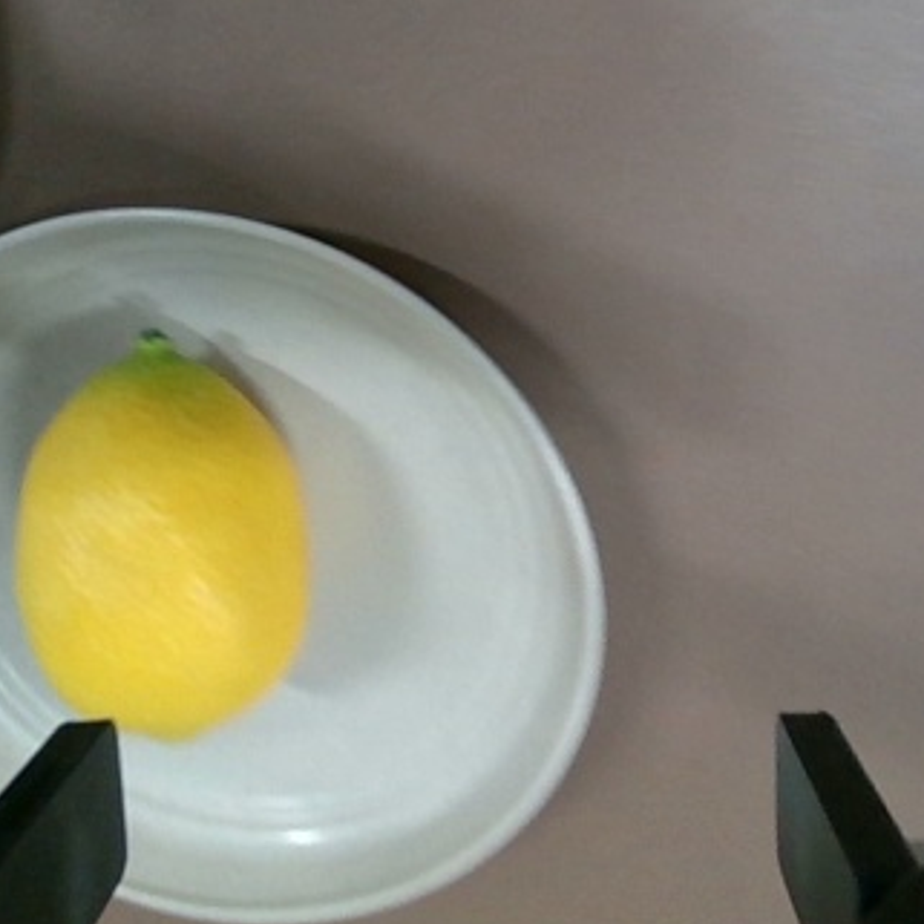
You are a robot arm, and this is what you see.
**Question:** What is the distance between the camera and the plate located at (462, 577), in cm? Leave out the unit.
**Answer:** 27.0

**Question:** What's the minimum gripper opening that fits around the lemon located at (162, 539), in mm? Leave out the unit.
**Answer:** 74

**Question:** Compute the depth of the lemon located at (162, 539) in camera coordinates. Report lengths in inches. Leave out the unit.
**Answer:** 8.9

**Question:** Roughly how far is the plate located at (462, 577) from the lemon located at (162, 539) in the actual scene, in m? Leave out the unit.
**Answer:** 0.075

